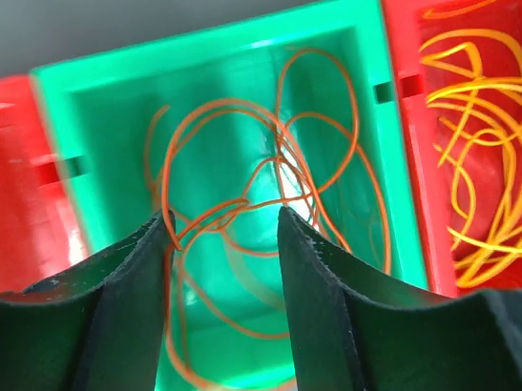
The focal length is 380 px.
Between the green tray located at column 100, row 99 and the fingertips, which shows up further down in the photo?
The fingertips
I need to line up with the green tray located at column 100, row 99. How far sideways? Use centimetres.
Left by 4.8 centimetres
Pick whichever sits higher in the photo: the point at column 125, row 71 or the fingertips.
The point at column 125, row 71
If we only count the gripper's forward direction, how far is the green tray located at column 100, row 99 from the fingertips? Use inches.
About 1.3 inches
